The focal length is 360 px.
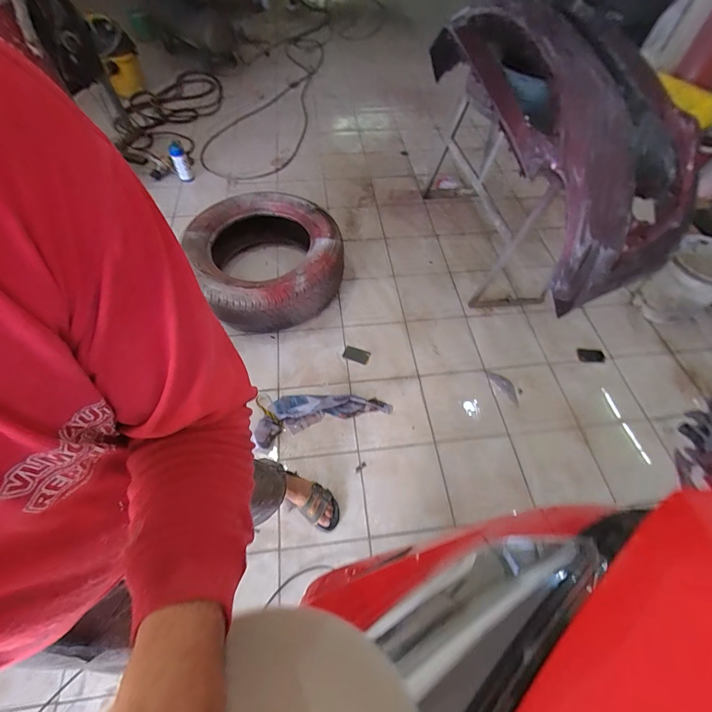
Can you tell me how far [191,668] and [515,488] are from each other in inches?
52.02

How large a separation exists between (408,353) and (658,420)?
1.058 meters

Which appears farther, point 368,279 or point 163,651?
point 368,279

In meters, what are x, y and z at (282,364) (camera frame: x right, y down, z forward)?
(-0.310, 0.036, 1.516)

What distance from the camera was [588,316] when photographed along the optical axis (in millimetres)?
1771

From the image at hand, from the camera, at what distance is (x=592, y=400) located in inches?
58.59

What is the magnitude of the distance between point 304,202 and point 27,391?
5.489ft

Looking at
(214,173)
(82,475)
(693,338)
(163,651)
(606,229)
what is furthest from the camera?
(214,173)

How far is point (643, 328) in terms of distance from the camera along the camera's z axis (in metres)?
1.763

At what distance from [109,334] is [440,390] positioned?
4.535 ft

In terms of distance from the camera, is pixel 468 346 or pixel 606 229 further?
pixel 468 346

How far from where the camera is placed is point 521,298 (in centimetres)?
176.2

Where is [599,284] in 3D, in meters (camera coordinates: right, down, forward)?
(0.906, -0.265, 1.342)

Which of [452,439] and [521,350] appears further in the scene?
[521,350]

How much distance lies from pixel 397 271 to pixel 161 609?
1790mm

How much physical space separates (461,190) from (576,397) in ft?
4.448

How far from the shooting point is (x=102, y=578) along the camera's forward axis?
1.121 feet

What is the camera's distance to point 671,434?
146.9 cm

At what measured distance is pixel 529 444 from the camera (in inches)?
55.93

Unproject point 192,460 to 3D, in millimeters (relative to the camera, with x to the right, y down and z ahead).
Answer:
(-118, 75, 262)

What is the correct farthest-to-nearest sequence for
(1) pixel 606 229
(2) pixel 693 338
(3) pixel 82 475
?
(2) pixel 693 338
(1) pixel 606 229
(3) pixel 82 475

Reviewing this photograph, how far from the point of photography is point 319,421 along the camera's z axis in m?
1.407

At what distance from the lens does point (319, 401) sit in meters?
1.435
